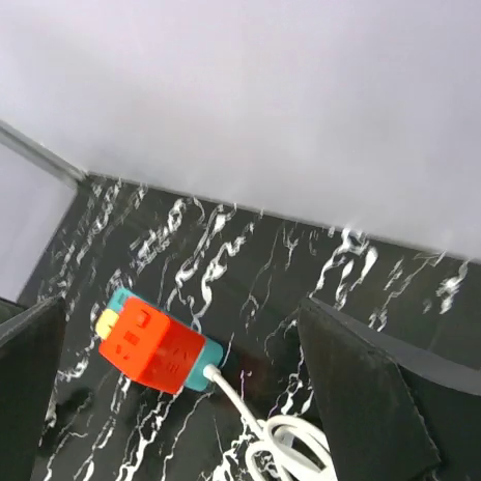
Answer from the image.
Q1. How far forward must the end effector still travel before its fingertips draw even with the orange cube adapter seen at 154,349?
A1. 72 millimeters.

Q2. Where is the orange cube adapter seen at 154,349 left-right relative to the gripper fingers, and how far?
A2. 23 millimeters to the left.

